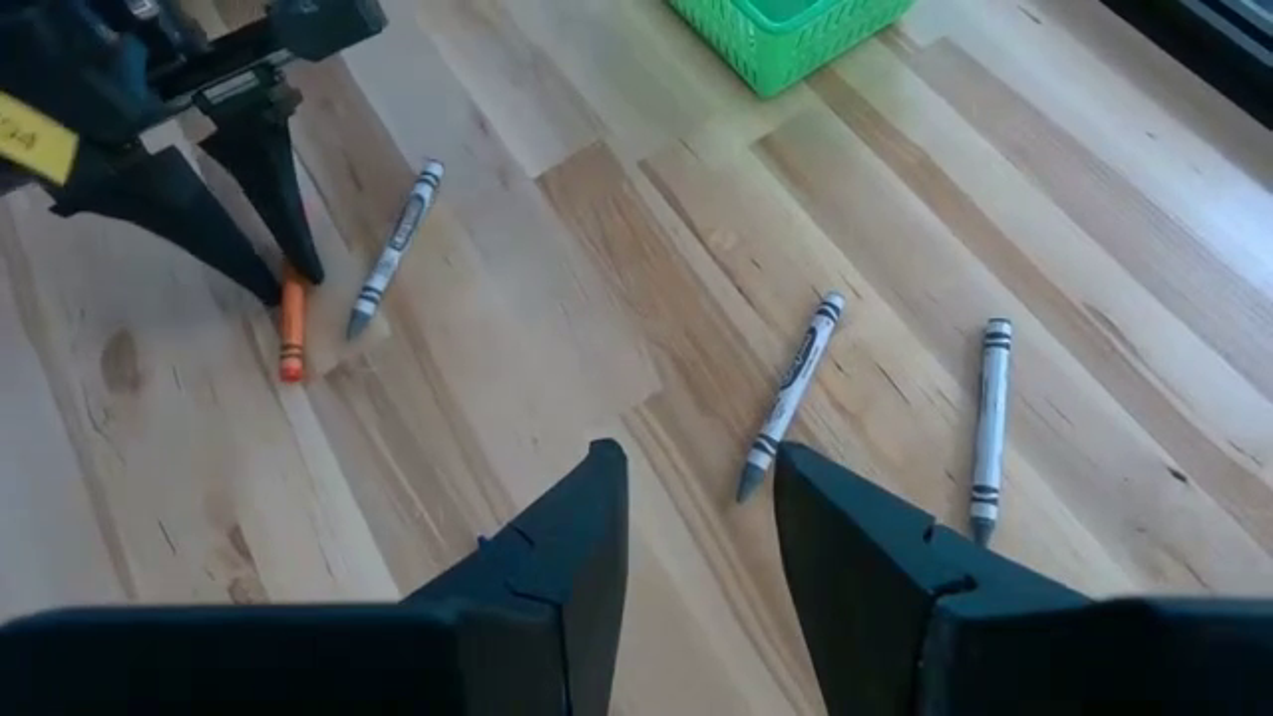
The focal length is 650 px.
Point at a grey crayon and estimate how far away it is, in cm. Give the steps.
Location: (798, 378)
Edge pixels: (738, 501), (838, 293)
Size in pixels = sqrt((838 - 738)**2 + (501 - 293)**2) = 231 px
Actual size ~ 9.4 cm
Depth = focal length * actual size / size in pixels = 650 * 9.4 / 231 = 26.5 cm
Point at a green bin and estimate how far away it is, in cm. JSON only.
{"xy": [776, 38], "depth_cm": 25.3}
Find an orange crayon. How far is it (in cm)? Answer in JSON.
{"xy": [293, 285], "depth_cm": 28.4}
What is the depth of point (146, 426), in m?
0.271
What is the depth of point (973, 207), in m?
0.277
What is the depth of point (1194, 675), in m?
0.035
